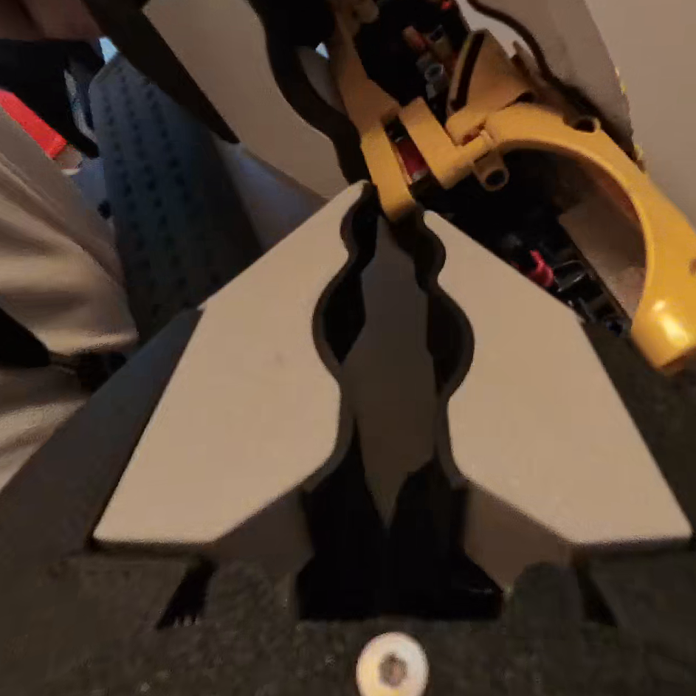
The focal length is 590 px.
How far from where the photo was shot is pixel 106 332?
0.349 meters

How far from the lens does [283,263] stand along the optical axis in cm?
10.8

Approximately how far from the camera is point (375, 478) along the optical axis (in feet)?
0.893

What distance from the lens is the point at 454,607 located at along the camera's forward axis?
9.16 inches

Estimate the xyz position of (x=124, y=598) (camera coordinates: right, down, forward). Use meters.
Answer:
(-0.021, 0.024, 0.065)

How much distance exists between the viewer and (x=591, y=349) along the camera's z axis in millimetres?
86

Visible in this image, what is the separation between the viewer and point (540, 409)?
7.8 centimetres

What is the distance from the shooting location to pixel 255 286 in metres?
0.103

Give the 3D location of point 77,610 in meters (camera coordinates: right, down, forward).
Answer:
(-0.026, 0.024, 0.065)

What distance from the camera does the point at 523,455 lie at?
73 millimetres

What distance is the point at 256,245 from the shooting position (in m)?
0.366
